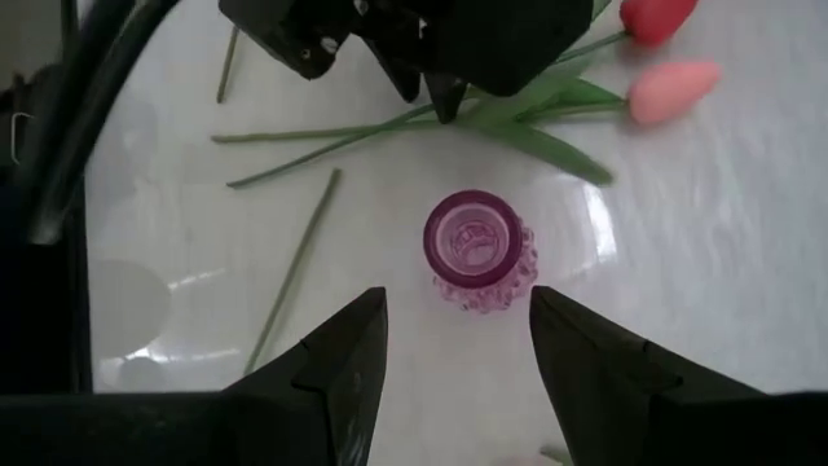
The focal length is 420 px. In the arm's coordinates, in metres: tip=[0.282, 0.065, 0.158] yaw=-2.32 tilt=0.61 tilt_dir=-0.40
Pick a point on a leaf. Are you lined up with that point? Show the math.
Leaf: at (519, 135)
Going straight down, the gripper lands at: (497, 317)
Error right in the picture ≈ 0.019 m
Error up in the picture ≈ 0.115 m
Picture right, in the arm's axes = (cos(yaw), sin(yaw)) = (cos(-2.32), sin(-2.32)) = (-0.681, -0.732)
Picture up, in the arm's axes = (-sin(yaw), cos(yaw)) = (0.732, -0.681)
Move = error right × picture right + error up × picture up = 0.019 × (-0.681, -0.732) + 0.115 × (0.732, -0.681) = (0.071, -0.092) m
New position = tip + move = (0.282, 0.065) + (0.071, -0.092) = (0.353, -0.027) m
Distance to move = √(0.071² + (-0.092)²) = 0.116 m
Lined up (within 0.02 m)? 0.116 ≥ 0.02, so no
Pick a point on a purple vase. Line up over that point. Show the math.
Purple vase: at (479, 241)
Going straight down, the gripper lands at: (497, 317)
Error right in the picture ≈ 0.001 m
Error up in the picture ≈ 0.027 m
Picture right, in the arm's axes = (cos(yaw), sin(yaw)) = (cos(-2.32), sin(-2.32)) = (-0.681, -0.732)
Picture up, in the arm's axes = (-sin(yaw), cos(yaw)) = (0.732, -0.681)
Move = error right × picture right + error up × picture up = 0.001 × (-0.681, -0.732) + 0.027 × (0.732, -0.681) = (0.019, -0.019) m
New position = tip + move = (0.282, 0.065) + (0.019, -0.019) = (0.301, 0.046) m
Distance to move = √(0.019² + (-0.019)²) = 0.027 m
Lined up before the move (within 0.02 m)? 0.027 ≥ 0.02, so no
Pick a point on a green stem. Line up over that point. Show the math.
Green stem: at (619, 36)
Going straight down, the gripper lands at: (497, 317)
Error right in the picture ≈ 0.084 m
Error up in the picture ≈ 0.177 m
Picture right, in the arm's axes = (cos(yaw), sin(yaw)) = (cos(-2.32), sin(-2.32)) = (-0.681, -0.732)
Picture up, in the arm's axes = (-sin(yaw), cos(yaw)) = (0.732, -0.681)
Move = error right × picture right + error up × picture up = 0.084 × (-0.681, -0.732) + 0.177 × (0.732, -0.681) = (0.072, -0.182) m
New position = tip + move = (0.282, 0.065) + (0.072, -0.182) = (0.354, -0.117) m
Distance to move = √(0.072² + (-0.182)²) = 0.196 m
Lined up before the move (within 0.02 m)? 0.196 ≥ 0.02, so no
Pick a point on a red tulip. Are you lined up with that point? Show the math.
Red tulip: at (653, 18)
Going straight down, the gripper lands at: (497, 317)
Error right in the picture ≈ 0.098 m
Error up in the picture ≈ 0.169 m
Picture right, in the arm's axes = (cos(yaw), sin(yaw)) = (cos(-2.32), sin(-2.32)) = (-0.681, -0.732)
Picture up, in the arm's axes = (-sin(yaw), cos(yaw)) = (0.732, -0.681)
Move = error right × picture right + error up × picture up = 0.098 × (-0.681, -0.732) + 0.169 × (0.732, -0.681) = (0.057, -0.187) m
New position = tip + move = (0.282, 0.065) + (0.057, -0.187) = (0.339, -0.122) m
Distance to move = √(0.057² + (-0.187)²) = 0.195 m
Lined up (within 0.02 m)? 0.195 ≥ 0.02, so no
